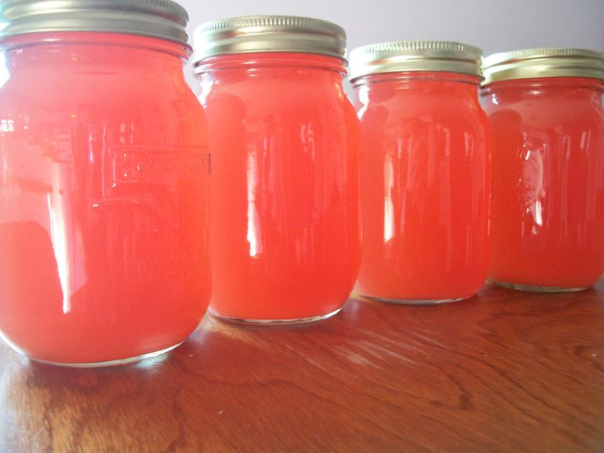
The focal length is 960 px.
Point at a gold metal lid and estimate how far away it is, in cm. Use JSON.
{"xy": [267, 37], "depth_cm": 42.8}
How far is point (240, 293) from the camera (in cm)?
44.4
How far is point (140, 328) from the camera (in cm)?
38.6
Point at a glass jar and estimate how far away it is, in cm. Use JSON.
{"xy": [281, 168], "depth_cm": 43.4}
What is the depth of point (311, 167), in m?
0.437
